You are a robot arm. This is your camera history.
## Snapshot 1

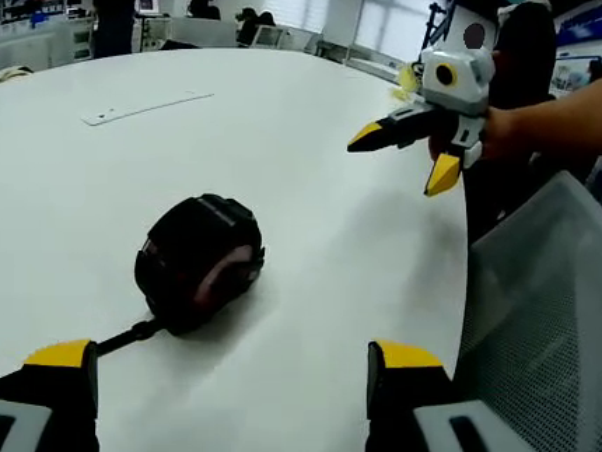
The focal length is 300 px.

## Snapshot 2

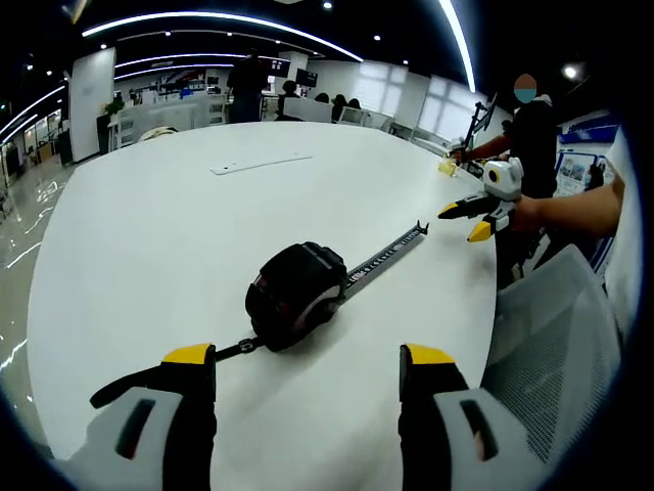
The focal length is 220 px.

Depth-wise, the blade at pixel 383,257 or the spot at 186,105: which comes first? blade at pixel 383,257
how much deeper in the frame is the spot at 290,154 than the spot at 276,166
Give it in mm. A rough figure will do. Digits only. 84
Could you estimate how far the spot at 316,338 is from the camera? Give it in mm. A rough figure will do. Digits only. 192
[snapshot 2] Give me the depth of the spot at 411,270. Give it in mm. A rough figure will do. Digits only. 294
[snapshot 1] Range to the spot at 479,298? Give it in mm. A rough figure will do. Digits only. 305
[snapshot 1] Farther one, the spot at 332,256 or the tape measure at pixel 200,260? spot at 332,256
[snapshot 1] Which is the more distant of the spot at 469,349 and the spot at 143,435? spot at 469,349
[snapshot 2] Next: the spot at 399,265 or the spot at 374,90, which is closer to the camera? spot at 399,265
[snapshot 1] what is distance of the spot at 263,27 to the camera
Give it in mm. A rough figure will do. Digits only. 3502
